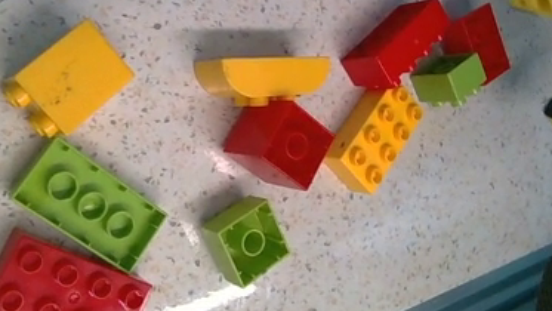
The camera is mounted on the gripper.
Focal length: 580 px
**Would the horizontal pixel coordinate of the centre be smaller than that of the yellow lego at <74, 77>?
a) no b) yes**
a

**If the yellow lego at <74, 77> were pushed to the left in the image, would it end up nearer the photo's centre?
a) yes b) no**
b

